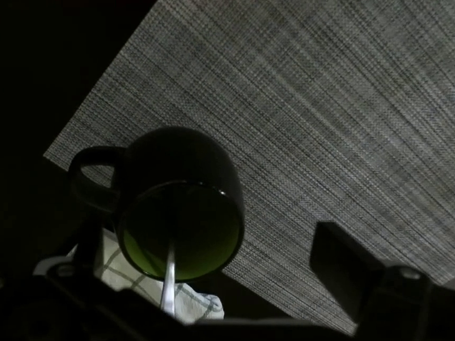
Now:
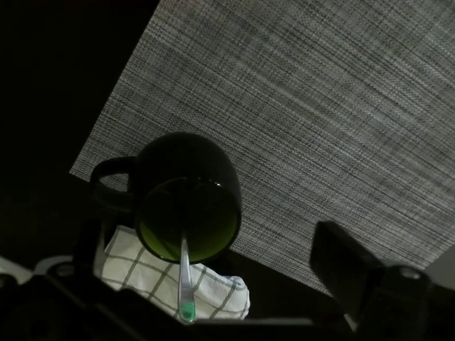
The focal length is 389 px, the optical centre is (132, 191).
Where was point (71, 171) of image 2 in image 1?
[46, 154]
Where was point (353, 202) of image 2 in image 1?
[350, 231]
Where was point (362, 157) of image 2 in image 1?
[369, 184]
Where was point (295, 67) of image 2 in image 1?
[320, 72]
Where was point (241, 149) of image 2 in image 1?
[243, 156]
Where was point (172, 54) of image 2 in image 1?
[186, 34]
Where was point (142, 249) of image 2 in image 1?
[116, 254]
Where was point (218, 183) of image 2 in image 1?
[222, 192]
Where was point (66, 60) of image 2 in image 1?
[59, 20]
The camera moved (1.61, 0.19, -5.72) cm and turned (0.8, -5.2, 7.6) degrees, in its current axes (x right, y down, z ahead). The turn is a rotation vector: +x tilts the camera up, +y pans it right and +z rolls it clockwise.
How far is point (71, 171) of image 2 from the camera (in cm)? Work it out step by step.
In image 1: (46, 154)
Lens distortion: small
Corrected for the turn = (46, 154) rotated by (-0.8, 5.2, -7.6) degrees = (79, 169)
Disparity in x = 79 - 71 = 8 px, too small to triangulate
Estimated depth ~ 41.6 cm
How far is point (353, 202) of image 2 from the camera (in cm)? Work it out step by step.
In image 1: (350, 231)
Lens distortion: small
Corrected for the turn = (350, 231) rotated by (-0.8, 5.2, -7.6) degrees = (403, 206)
Disparity in x = 403 - 353 = 50 px
Pixels from centre = 403 - 132 = 271 px
Depth = (focal length * move right - pixels from centre * move ahead) / disparity = (389 * 1.61 - 271 * (-5.72)) / 50 = (626.29 - (-1550.12)) / 50 = 2176.41 / 50 = 43.5 cm
